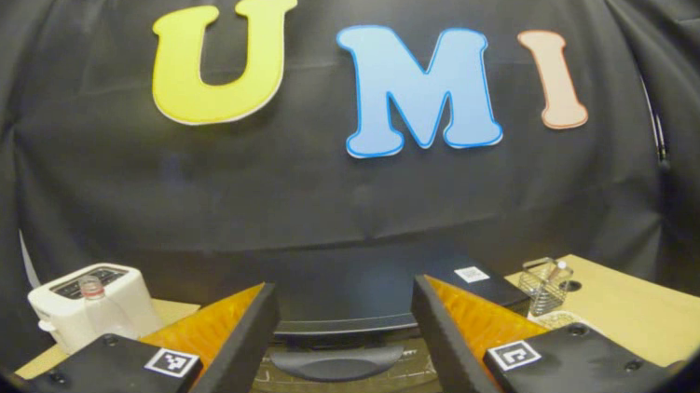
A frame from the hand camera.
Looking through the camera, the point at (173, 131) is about 0.53 metres away.
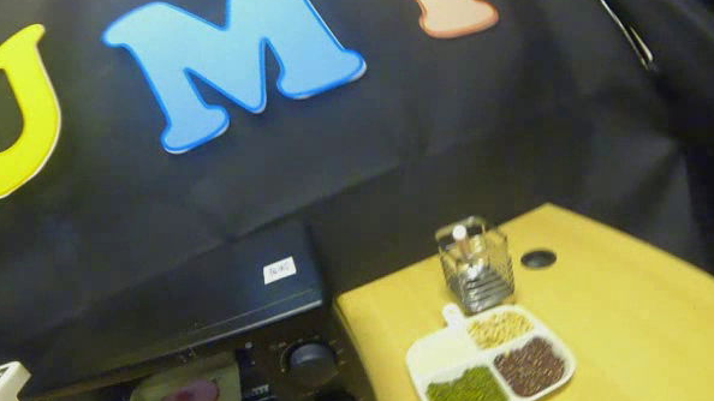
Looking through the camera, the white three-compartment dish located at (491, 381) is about 0.33 metres away.
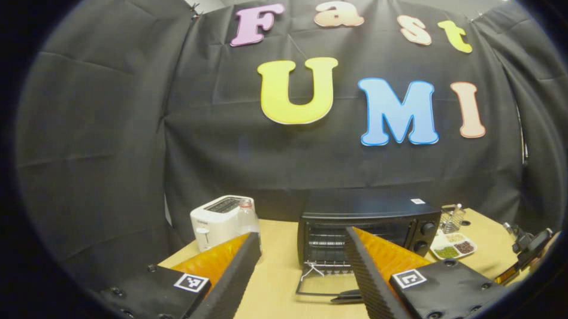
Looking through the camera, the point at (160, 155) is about 0.79 metres away.
